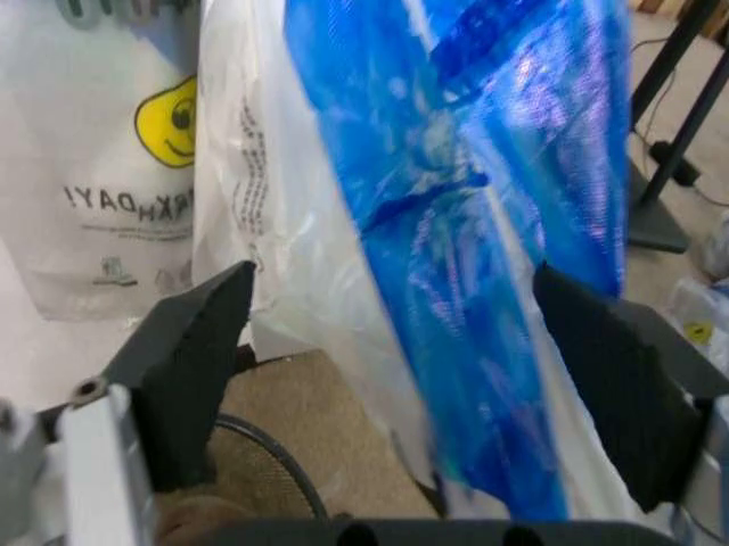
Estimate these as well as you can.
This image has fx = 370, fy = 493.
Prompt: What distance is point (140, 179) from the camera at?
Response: 31 cm

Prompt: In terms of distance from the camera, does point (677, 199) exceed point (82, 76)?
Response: Yes

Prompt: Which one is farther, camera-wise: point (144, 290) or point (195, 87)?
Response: Point (144, 290)

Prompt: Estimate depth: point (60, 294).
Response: 34 cm

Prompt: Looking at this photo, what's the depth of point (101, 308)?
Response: 37 cm

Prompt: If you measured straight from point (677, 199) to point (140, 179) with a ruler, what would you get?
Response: 169 cm

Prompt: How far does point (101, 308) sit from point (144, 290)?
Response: 4 cm

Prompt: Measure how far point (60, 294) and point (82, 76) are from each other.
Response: 17 cm

